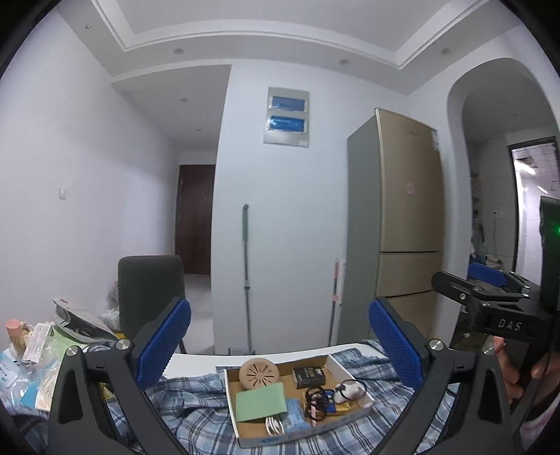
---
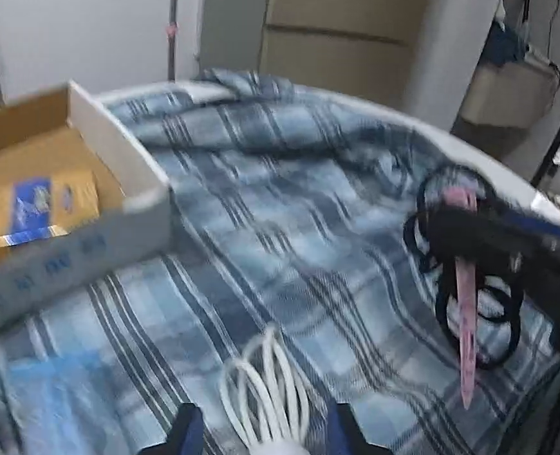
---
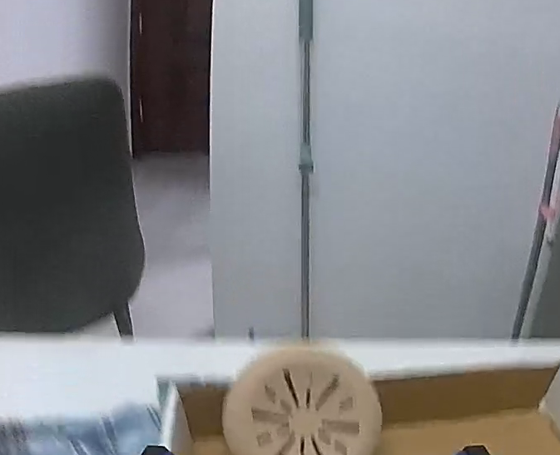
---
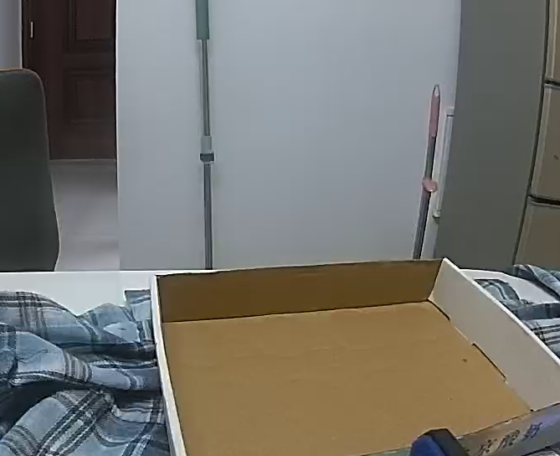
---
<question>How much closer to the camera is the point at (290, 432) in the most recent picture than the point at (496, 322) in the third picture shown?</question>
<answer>44.8 inches</answer>
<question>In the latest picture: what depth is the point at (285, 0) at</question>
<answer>50.9 inches</answer>
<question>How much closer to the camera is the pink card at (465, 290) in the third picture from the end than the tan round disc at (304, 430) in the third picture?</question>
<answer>4.2 inches</answer>
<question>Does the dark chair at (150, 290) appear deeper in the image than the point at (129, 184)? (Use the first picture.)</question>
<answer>no</answer>
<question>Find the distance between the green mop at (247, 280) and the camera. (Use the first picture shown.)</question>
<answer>56.5 inches</answer>
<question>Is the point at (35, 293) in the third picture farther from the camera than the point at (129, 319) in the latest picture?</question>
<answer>yes</answer>
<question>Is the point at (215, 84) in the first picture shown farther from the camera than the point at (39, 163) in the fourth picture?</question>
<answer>yes</answer>
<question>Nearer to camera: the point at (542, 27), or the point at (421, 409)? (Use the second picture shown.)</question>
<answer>the point at (421, 409)</answer>
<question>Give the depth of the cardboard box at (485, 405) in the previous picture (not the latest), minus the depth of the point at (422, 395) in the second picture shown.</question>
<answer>4.9 inches</answer>
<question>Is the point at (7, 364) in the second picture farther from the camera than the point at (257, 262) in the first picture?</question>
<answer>no</answer>
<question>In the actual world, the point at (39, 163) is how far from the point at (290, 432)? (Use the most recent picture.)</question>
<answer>36.2 inches</answer>
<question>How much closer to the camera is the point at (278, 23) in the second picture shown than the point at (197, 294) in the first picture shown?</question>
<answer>84.9 inches</answer>
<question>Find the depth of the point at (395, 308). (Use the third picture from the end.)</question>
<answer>8.0 inches</answer>
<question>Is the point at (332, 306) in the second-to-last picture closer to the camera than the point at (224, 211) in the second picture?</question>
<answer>no</answer>
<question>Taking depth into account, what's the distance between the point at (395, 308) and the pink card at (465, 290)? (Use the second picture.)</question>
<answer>2.8 inches</answer>
